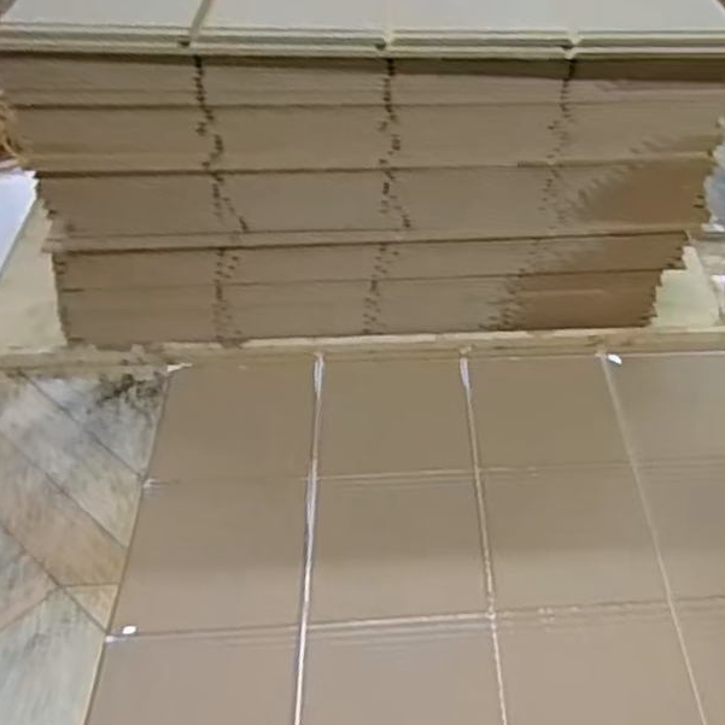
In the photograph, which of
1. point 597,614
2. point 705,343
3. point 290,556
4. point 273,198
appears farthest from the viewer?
point 705,343

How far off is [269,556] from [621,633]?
0.717ft

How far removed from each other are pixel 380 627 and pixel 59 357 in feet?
1.101

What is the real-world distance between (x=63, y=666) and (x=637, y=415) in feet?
1.317

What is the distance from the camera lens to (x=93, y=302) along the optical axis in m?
0.608

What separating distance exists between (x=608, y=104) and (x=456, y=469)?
0.847ft

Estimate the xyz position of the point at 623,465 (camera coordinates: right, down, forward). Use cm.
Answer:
(18.2, 7.2, 53.2)

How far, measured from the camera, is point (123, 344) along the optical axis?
635mm

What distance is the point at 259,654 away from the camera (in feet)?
1.476

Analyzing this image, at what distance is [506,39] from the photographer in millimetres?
472

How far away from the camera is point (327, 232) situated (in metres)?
0.567

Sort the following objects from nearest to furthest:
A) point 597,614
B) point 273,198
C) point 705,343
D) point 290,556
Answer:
point 597,614
point 290,556
point 273,198
point 705,343

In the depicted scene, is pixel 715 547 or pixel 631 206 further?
pixel 631 206

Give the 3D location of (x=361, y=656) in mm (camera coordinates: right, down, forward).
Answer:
(0, 167, 447)

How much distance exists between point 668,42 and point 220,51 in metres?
0.265

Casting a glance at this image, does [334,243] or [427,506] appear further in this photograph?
[334,243]

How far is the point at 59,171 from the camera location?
54.2 centimetres

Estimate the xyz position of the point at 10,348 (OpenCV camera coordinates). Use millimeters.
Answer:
(-258, -9, 642)

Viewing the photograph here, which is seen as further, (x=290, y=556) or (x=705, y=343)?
(x=705, y=343)

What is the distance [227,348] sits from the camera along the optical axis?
631mm

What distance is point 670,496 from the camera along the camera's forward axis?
51.0 centimetres

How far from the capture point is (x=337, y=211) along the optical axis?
0.555 metres

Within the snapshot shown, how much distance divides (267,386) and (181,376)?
66mm
